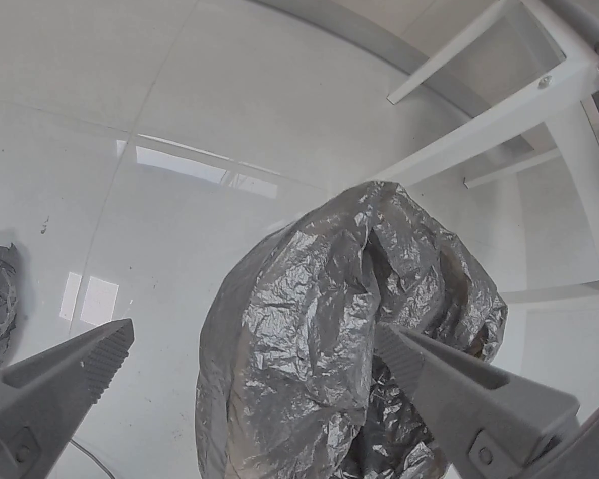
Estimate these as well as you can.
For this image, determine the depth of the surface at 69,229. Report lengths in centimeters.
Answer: 28.1
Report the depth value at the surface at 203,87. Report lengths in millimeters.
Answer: 394
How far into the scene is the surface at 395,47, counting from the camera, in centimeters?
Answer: 56.5
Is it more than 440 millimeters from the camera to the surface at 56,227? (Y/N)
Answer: N
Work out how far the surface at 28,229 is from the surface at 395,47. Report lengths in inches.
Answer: 34.6
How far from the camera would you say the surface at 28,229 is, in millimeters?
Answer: 250
